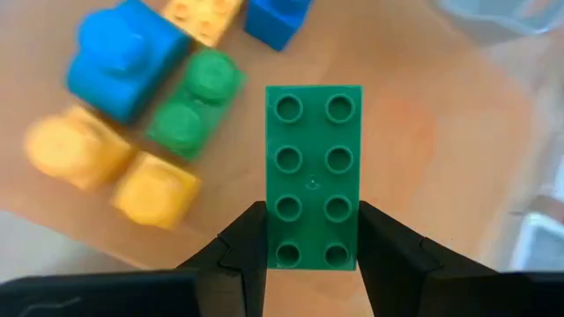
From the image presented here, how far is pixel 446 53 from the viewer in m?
0.235

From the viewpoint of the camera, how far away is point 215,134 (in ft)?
0.619

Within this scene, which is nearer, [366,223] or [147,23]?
[366,223]

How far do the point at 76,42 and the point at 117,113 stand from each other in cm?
6.5

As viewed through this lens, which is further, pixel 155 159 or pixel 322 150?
pixel 155 159

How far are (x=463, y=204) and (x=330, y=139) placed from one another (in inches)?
8.26

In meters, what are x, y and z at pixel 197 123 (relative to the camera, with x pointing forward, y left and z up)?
(0.151, 0.046, 0.020)

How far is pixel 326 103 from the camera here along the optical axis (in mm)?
90

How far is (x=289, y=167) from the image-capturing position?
0.093 m

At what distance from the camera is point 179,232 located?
0.184 meters

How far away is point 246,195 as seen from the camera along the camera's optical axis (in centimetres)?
19.5

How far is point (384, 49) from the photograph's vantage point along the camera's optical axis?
0.720 ft

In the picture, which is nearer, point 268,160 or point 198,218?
point 268,160

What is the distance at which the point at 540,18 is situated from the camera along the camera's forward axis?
16.3cm

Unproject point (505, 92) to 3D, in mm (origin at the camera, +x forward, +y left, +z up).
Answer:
(252, -197, 62)

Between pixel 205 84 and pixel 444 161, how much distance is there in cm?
19.9

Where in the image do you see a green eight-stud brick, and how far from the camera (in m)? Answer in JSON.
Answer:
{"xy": [314, 167], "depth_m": 0.093}

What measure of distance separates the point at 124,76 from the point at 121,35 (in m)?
0.018
